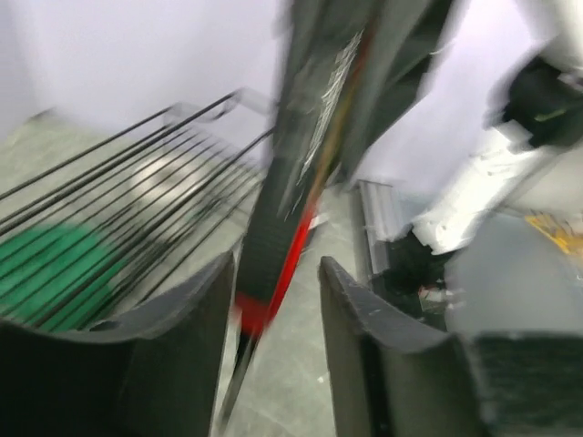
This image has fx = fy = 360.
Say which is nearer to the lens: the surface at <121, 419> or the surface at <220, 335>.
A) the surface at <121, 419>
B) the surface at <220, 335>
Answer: A)
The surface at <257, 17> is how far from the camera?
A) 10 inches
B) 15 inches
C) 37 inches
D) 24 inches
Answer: D)
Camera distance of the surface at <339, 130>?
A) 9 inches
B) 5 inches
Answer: B)
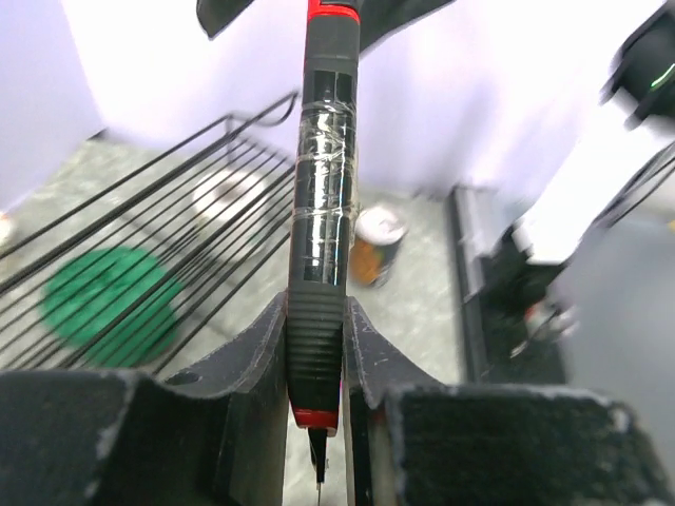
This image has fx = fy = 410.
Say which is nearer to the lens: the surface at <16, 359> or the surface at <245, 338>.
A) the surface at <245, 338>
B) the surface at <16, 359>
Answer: A)
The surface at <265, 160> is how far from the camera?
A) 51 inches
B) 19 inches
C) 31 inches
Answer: C)
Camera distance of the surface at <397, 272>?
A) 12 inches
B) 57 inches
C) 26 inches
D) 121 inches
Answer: C)
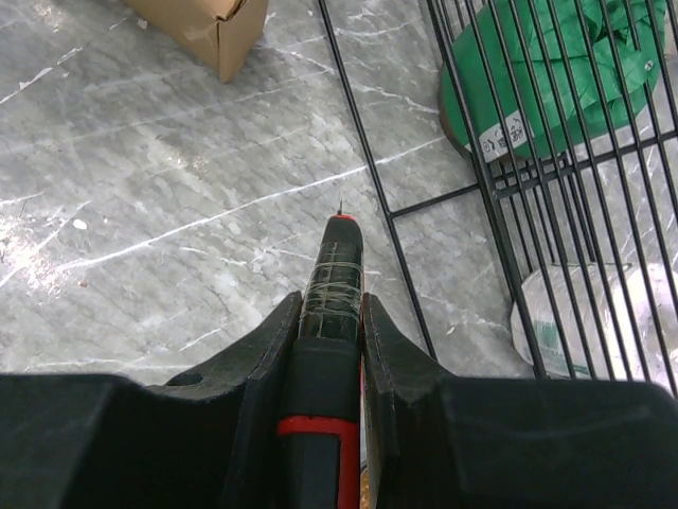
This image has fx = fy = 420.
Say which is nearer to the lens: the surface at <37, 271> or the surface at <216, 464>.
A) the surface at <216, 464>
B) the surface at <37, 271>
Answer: A)
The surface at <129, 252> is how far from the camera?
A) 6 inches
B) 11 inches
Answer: B)
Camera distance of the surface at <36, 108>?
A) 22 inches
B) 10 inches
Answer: B)
